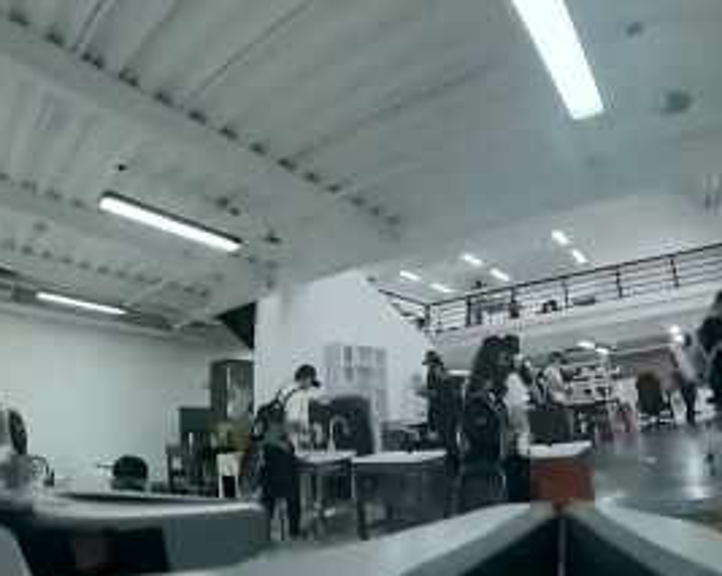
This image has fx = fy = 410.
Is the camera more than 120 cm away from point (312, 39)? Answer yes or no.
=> Yes.
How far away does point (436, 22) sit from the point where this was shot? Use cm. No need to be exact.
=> Around 180 cm.
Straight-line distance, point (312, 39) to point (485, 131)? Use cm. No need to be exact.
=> Around 119 cm.
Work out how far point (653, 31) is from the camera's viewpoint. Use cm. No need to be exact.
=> Around 149 cm.
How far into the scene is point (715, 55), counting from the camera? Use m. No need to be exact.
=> Around 1.46 m.
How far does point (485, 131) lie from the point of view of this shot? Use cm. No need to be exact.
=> Around 251 cm.
